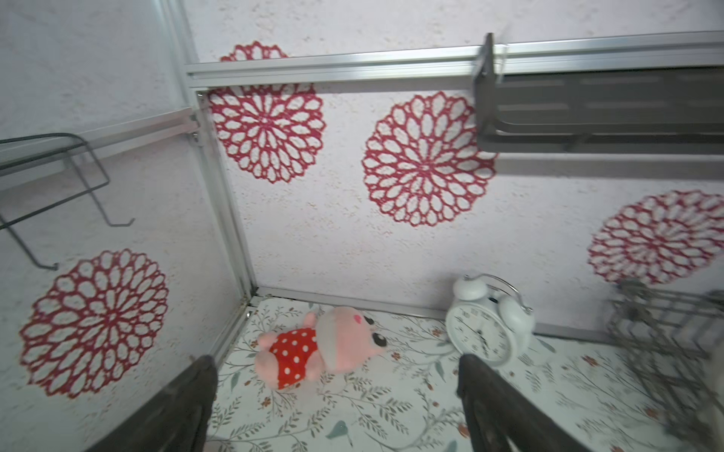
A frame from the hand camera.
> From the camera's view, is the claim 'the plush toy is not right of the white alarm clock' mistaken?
No.
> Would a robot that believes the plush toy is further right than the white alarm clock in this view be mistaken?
Yes.
